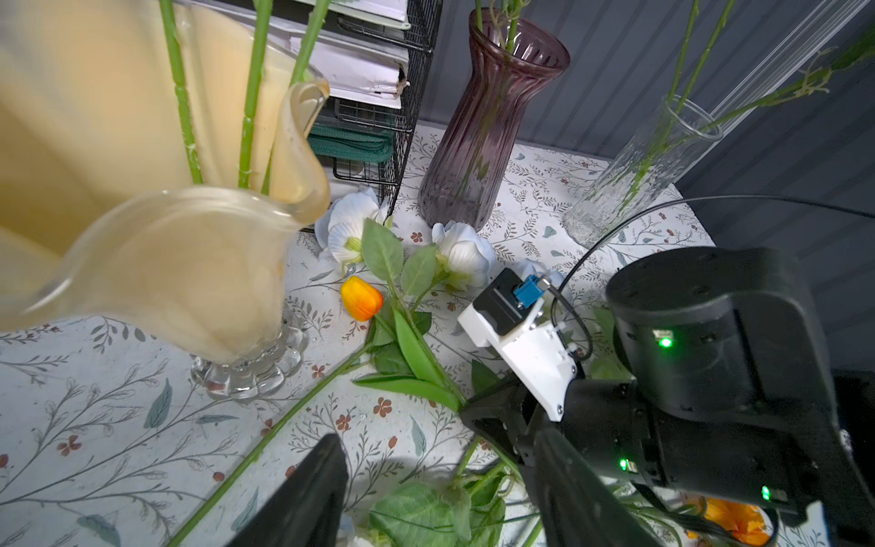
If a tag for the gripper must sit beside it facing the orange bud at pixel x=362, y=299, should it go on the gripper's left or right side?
left
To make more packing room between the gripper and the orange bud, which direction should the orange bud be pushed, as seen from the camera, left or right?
left
